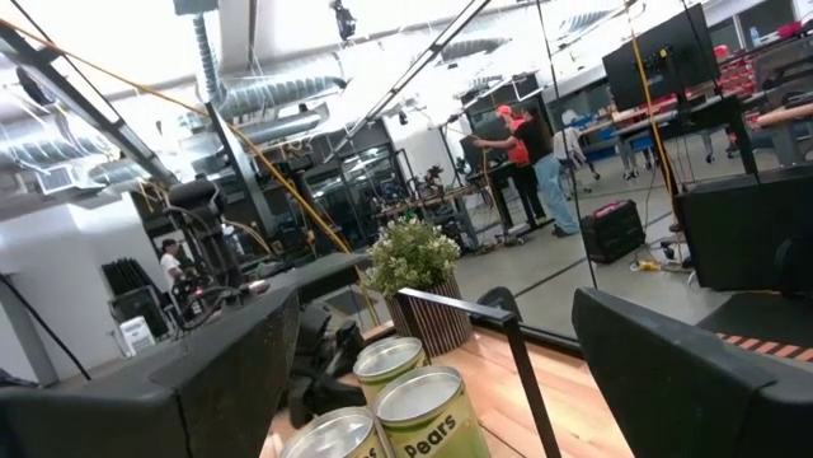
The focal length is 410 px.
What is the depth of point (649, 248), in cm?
309.0
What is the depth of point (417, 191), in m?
4.959
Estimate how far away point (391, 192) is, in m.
5.014
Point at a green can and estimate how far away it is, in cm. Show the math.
Pixel: (390, 356)
Endpoints: (359, 383), (419, 339)
Size in pixels = √((419 - 359)² + (383 - 339)²) = 74 px
Actual size ≈ 6.9 cm
Distance = focal length · actual size / size in pixels = 410 · 6.9 / 74 = 38.2 cm
